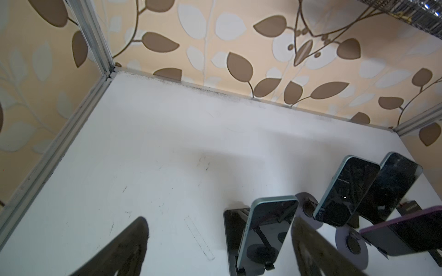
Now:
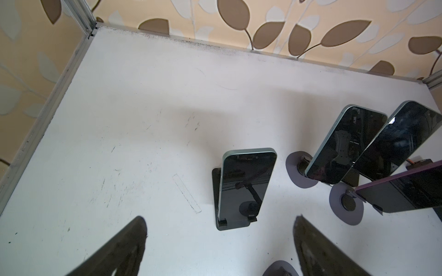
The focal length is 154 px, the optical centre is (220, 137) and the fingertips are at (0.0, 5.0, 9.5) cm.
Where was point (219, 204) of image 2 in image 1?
[241, 251]
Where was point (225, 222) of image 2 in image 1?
[243, 270]
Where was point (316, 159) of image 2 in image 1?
[323, 202]
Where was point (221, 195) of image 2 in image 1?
[243, 242]
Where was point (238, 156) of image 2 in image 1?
[265, 203]
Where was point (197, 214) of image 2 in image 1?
[210, 262]
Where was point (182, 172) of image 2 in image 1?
[194, 215]
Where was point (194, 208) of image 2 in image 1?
[207, 255]
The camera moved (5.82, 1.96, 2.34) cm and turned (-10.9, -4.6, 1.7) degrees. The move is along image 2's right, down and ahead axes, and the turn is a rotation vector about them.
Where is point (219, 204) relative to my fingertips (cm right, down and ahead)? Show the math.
Same point in image 1: (241, 251)
Lens distortion: small
Without the rotation = (241, 251) rotated by (10.9, 4.6, -1.7) degrees = (253, 211)
Shift in x = 253 − 219 = 34 px
Pixels from centre = 253 − 220 = 33 px
Depth = (focal length × move right − pixels from centre × move ahead) ÷ shift = (154 × 5.82 − 33 × 2.34) ÷ 34 = (896.28 − 77.22) ÷ 34 = 819.06 ÷ 34 = 24.1 cm
Right of the camera ≈ -0.1 cm
Down from the camera ≈ 9.8 cm
From the fingertips = (right, down, depth) − fingertips = (-0.1, 9.8, 24.1) − (0.0, 5.0, 9.5) = (-0.1, 4.8, 14.6) cm
Between the fingers? no
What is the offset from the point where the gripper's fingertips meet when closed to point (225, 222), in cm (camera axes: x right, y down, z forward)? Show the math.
Same point in image 1: (243, 270)
Lens distortion: small
Without the rotation = (243, 270) rotated by (10.9, 4.6, -1.7) degrees = (255, 226)
Shift in x = 255 − 225 = 30 px
Pixels from centre = 255 − 220 = 35 px
Depth = (focal length × move right − pixels from centre × move ahead) ÷ shift = (154 × 5.82 − 35 × 2.34) ÷ 30 = (896.28 − 81.9) ÷ 30 = 814.38 ÷ 30 = 27.1 cm
Right of the camera ≈ 0.9 cm
Down from the camera ≈ 14.0 cm
From the fingertips = (right, down, depth) − fingertips = (0.9, 14.0, 27.1) − (0.0, 5.0, 9.5) = (0.9, 9.0, 17.6) cm
Between the fingers? no
